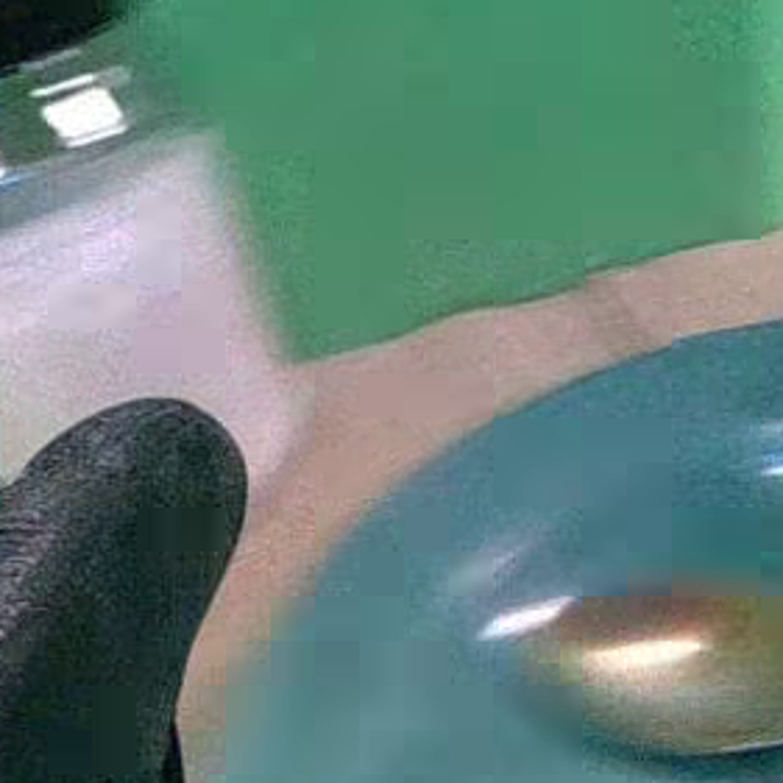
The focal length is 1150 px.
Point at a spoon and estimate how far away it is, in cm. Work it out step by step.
Position in the image: (689, 664)
Opposite edges: (752, 586), (752, 748)
Size in pixels = 748 - 586 = 162 px
True size ≈ 3.1 cm
Depth = focal length * true size / size in pixels = 1150 * 3.1 / 162 = 22.0 cm
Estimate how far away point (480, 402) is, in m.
0.343
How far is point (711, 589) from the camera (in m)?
0.229
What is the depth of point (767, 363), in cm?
27.2
